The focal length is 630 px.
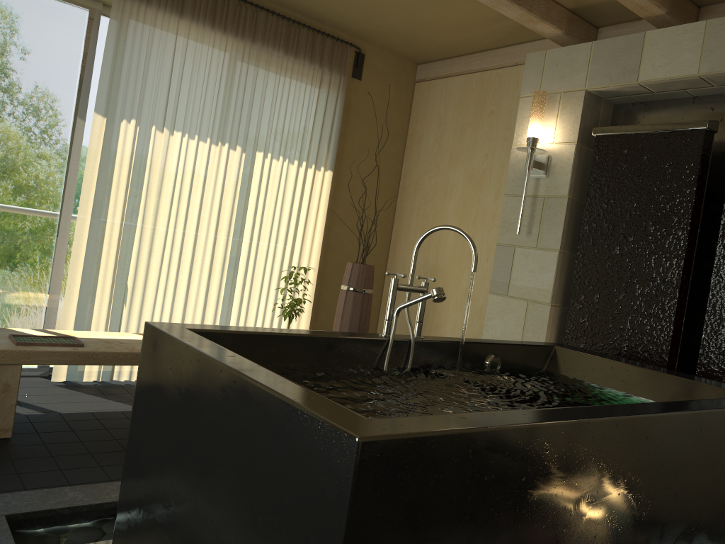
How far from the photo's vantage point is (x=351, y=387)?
77.1 inches

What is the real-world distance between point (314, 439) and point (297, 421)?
0.06 metres

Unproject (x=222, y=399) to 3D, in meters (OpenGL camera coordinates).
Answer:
(-0.32, -0.32, -1.45)

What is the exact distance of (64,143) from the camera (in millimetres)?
3796

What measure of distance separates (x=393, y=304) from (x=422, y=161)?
282 centimetres

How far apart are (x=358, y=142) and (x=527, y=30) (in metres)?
1.48

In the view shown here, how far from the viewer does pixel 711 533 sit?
1985 millimetres

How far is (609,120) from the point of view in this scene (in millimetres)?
3731

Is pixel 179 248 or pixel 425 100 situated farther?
pixel 425 100

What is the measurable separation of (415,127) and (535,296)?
2054mm

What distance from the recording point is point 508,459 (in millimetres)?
1304

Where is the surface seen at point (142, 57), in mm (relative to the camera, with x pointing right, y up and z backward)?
(-1340, 1247, -3827)

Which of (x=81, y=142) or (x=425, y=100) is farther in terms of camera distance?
(x=425, y=100)

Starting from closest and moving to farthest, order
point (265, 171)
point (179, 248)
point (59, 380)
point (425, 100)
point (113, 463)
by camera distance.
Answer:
point (113, 463), point (59, 380), point (179, 248), point (265, 171), point (425, 100)

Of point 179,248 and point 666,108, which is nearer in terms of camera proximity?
point 666,108

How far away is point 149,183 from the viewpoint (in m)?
3.92

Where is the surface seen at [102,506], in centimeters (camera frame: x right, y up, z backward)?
(-88, -83, -213)

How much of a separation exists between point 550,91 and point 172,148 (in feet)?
7.74

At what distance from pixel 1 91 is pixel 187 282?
1.54 meters

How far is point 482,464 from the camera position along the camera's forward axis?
1254mm

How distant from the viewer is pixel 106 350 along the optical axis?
9.84 feet

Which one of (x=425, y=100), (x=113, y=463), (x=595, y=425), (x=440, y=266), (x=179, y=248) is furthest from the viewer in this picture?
(x=425, y=100)

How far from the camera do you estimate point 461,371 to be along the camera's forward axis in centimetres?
253
